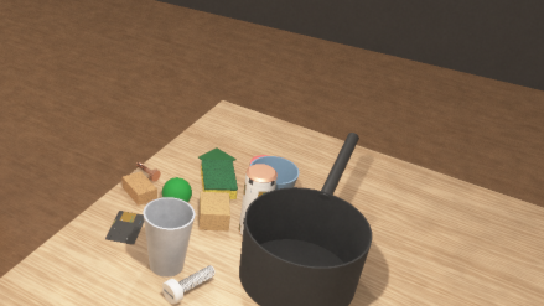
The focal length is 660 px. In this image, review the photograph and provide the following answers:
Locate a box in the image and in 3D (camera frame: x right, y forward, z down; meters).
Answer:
[214, 211], at (-0.102, 1.181, 0.105)

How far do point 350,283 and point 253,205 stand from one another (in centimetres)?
19.7

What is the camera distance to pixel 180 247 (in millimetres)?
1042

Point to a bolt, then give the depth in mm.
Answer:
(185, 284), 1031 mm

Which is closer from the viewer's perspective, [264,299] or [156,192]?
[264,299]

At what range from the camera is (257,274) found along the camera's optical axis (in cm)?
102.8

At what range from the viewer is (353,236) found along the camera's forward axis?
3.697 feet

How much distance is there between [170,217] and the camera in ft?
3.571

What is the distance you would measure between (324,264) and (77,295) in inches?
16.58

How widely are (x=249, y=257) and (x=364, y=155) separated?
0.523m

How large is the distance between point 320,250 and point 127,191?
381 mm

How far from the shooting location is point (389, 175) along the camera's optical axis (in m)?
1.421

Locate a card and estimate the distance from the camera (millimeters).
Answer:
(125, 227), 1167 millimeters

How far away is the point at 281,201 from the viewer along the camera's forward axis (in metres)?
1.146

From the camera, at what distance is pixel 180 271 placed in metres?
1.089

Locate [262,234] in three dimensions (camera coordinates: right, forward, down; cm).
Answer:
(-1.8, 116.3, 14.4)

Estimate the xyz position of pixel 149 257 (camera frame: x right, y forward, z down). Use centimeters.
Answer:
(-20.1, 107.1, 17.2)

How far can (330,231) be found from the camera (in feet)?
3.829
